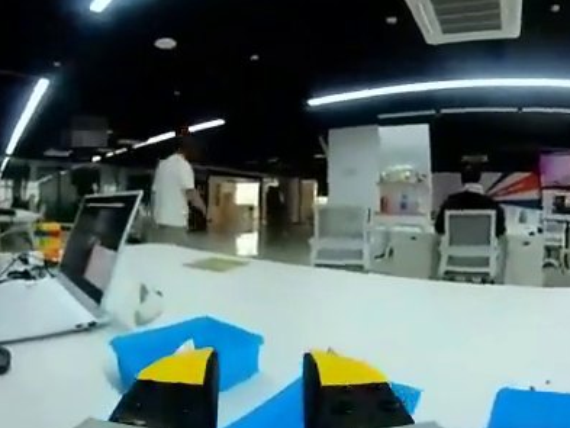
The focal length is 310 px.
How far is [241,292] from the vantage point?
0.763 meters

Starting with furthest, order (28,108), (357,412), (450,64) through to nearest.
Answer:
(28,108)
(450,64)
(357,412)

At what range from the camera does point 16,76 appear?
98.58 inches

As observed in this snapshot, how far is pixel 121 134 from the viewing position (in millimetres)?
4487

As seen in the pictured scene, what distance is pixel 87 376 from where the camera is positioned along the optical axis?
29.3cm

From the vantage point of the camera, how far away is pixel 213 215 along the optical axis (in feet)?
14.865

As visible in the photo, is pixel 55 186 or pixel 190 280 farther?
pixel 55 186

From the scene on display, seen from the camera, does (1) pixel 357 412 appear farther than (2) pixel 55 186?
No

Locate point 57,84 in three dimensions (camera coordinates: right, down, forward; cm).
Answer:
(-305.1, -176.3, 303.4)

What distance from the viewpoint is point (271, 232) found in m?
4.580

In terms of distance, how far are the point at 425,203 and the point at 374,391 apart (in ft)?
12.654

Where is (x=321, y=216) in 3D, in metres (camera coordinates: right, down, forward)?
(0.311, 0.025, 2.614)

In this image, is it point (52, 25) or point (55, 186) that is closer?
point (52, 25)

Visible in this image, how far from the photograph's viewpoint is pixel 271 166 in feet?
15.342

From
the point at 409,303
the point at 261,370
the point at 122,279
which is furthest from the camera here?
the point at 122,279

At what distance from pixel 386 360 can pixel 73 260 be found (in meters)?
0.696

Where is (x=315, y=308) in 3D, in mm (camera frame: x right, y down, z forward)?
(70, 209, 657)

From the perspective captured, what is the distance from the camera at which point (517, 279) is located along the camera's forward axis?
7.240ft

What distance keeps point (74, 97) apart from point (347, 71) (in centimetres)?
381.3

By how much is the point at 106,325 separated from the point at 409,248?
2.839 meters

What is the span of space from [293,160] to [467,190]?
2.964m

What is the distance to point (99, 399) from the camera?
9.97 inches

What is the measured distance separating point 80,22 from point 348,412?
331.1cm
